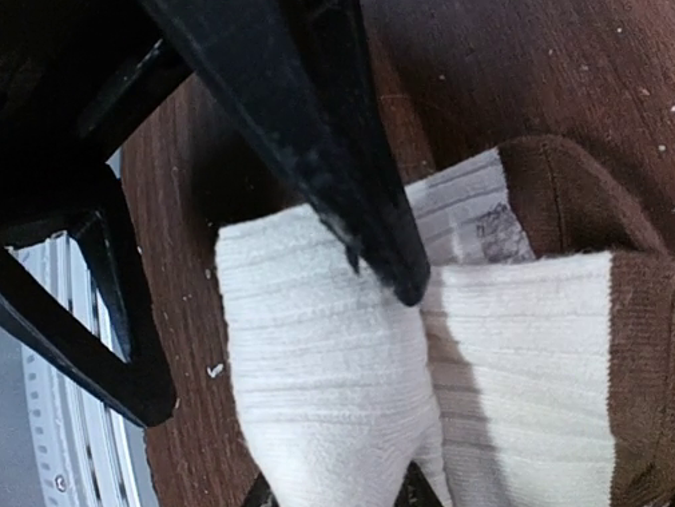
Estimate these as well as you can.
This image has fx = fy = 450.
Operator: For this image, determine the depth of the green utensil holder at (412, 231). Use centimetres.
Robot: There isn't a green utensil holder in this view.
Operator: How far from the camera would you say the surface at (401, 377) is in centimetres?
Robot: It's about 7.9 cm away.
